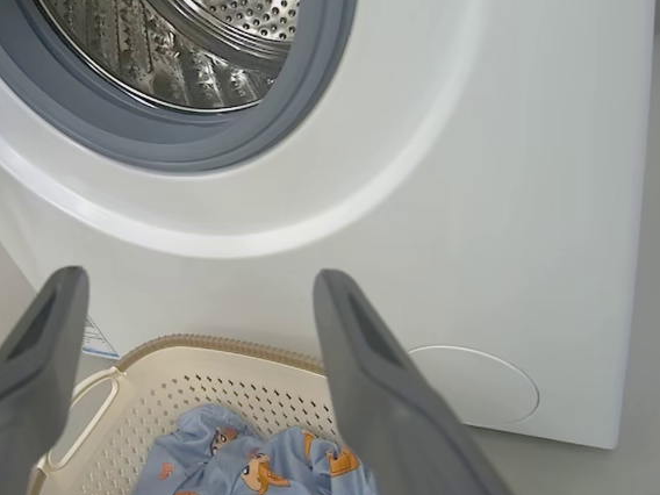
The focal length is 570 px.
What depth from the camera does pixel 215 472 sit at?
49.9cm

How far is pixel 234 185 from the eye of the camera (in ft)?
1.51

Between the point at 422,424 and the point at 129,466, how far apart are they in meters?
0.55

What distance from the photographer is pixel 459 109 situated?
0.34m

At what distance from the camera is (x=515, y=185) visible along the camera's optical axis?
1.212 ft

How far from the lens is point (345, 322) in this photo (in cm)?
9.5

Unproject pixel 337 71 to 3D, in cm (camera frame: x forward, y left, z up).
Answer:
(37.2, -0.3, 11.2)

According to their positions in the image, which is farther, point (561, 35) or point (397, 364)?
point (561, 35)

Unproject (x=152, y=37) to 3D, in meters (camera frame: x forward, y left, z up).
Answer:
(0.692, 0.222, 0.268)

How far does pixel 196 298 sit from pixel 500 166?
30.3 centimetres

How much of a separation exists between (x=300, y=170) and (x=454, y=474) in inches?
14.55

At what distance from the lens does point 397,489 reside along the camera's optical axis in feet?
0.25

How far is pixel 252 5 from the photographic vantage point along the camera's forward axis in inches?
28.35

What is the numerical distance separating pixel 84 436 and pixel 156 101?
0.32 m

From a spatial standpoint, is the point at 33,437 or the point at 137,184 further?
the point at 137,184

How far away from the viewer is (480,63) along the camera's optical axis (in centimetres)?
32.5

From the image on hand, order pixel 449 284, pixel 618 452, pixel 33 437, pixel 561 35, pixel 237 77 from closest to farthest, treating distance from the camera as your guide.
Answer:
1. pixel 33 437
2. pixel 561 35
3. pixel 449 284
4. pixel 618 452
5. pixel 237 77

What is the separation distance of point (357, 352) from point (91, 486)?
1.662 ft

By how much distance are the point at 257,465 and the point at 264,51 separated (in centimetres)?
50.7

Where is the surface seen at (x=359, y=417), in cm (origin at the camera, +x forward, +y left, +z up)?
(8.8, -0.4, -2.5)

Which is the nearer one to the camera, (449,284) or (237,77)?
(449,284)

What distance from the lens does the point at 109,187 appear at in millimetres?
503

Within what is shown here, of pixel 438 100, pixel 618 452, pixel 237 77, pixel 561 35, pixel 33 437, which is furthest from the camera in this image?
pixel 237 77
